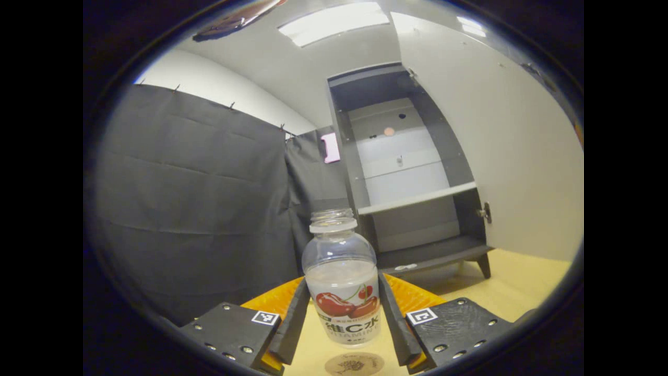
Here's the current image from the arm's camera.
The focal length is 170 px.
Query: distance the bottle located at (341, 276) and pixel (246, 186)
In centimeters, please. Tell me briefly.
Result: Roughly 114.7 cm in a straight line.
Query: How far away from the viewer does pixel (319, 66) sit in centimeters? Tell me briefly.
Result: Estimated at 180.6 cm.
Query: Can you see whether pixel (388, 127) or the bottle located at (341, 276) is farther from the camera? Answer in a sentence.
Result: Pixel (388, 127) is the farther one.
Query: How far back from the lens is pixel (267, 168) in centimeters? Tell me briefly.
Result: 130.2 cm from the camera.
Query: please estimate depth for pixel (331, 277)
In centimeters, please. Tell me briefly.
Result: About 10.7 cm from the camera.
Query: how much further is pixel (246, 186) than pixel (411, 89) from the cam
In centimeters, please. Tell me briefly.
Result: Something like 44.3 cm.
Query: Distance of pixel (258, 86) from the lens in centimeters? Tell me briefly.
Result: 199.1 cm.
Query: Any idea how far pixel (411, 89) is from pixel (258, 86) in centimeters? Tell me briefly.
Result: About 247.4 cm.
